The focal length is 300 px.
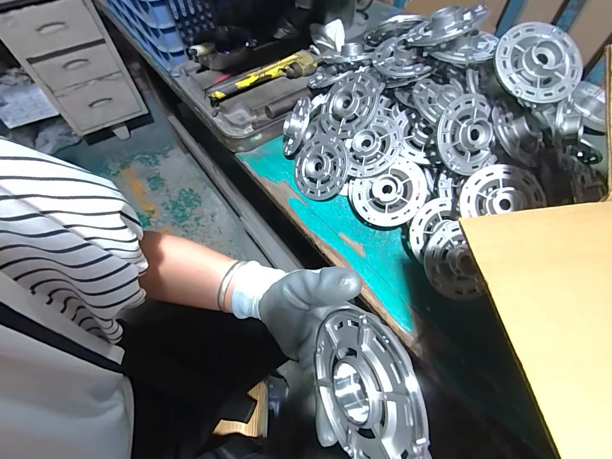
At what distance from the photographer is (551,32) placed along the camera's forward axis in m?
0.39

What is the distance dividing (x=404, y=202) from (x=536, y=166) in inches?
7.43

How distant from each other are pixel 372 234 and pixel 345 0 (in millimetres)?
538

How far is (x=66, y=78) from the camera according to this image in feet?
4.29

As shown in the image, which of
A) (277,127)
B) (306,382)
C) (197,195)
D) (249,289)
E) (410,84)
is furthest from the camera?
(197,195)

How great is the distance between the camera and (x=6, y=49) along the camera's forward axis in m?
1.16

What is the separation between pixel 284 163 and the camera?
59.0 centimetres

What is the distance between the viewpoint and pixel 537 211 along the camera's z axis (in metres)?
0.26

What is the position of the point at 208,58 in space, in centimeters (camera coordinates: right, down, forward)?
(-20.6, -36.0, 62.8)

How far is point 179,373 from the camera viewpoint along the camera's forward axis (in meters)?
0.40

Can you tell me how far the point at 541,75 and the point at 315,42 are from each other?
47.7 cm

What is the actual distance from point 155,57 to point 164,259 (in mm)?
763

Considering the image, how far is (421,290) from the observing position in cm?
43.6

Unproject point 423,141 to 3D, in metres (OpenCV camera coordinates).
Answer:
(0.185, -0.138, 0.471)

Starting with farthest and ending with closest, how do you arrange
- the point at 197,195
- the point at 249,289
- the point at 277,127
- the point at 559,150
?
the point at 197,195
the point at 277,127
the point at 559,150
the point at 249,289

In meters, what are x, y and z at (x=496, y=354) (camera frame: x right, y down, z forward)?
(0.234, 0.153, 0.370)

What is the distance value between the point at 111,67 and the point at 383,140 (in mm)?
1453

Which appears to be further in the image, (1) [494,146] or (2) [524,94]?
(1) [494,146]

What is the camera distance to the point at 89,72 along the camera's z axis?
1.33 metres

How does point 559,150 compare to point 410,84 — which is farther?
point 410,84

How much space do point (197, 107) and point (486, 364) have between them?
0.68 metres

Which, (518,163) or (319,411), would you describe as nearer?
(319,411)

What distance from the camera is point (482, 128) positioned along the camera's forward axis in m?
0.42
